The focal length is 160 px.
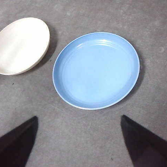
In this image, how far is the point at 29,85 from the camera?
41.5 centimetres

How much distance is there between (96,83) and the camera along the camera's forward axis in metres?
0.364

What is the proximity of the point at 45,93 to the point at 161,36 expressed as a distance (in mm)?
313

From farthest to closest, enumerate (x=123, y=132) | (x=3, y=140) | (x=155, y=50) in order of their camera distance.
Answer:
(x=155, y=50), (x=123, y=132), (x=3, y=140)

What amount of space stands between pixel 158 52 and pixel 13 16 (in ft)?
1.605

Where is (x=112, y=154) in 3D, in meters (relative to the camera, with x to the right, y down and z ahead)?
(0.055, 0.134, 0.300)

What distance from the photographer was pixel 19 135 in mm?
90

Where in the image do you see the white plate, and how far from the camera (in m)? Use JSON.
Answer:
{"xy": [19, 45], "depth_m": 0.477}

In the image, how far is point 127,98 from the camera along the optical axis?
1.110ft

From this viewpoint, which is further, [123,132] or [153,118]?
[153,118]

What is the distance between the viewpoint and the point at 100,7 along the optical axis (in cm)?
46.7

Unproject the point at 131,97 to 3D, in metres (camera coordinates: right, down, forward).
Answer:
(0.102, 0.031, 0.337)

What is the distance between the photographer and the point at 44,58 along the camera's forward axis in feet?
1.448

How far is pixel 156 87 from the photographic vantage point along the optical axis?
13.08 inches

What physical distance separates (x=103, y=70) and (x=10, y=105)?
0.255 meters

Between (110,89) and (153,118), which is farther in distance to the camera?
(110,89)

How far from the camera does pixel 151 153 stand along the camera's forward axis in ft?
0.266

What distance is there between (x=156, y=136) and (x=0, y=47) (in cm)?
50.5

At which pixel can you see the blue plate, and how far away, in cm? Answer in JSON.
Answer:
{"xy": [95, 70], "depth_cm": 37.8}
